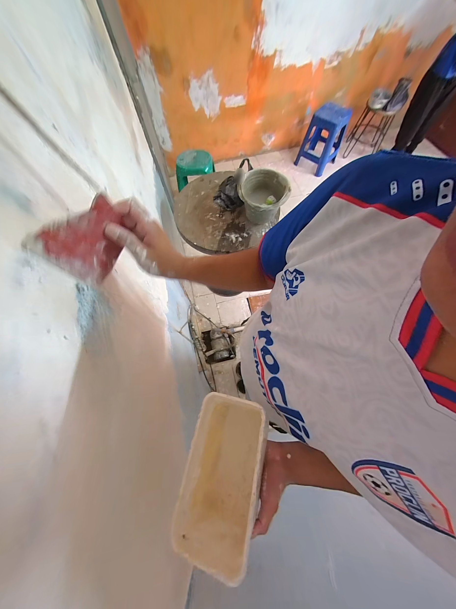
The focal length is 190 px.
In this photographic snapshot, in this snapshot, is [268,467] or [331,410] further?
[268,467]

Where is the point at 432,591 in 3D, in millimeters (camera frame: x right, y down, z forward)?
(385, 540, 365)

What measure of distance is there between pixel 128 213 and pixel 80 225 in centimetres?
6.5

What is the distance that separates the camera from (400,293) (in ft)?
0.52

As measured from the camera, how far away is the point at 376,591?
37.5cm

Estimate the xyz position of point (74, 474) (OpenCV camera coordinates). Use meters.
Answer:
(-0.169, 0.186, 0.212)

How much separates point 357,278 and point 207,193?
1.20 metres

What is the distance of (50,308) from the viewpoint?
226 millimetres

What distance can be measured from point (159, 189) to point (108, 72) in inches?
33.56

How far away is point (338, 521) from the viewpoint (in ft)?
1.60

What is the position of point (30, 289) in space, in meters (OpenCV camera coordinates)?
(-0.210, -0.016, 0.205)

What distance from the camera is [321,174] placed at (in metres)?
2.26

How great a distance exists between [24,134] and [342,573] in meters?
0.91

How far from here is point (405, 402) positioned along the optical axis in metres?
0.16

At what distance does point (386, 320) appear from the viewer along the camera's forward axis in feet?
0.54

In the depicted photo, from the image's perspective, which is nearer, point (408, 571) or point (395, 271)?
point (395, 271)

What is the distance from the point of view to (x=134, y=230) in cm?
30.2

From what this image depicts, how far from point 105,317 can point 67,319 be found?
0.08 m

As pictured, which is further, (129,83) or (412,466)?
(129,83)

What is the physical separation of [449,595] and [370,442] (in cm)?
51.7

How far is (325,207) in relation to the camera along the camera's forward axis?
0.22 m

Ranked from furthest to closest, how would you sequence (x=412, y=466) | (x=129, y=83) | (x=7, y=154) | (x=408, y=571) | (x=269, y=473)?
(x=129, y=83), (x=408, y=571), (x=269, y=473), (x=7, y=154), (x=412, y=466)

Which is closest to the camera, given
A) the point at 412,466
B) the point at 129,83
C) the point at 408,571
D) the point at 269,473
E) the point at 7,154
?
the point at 412,466
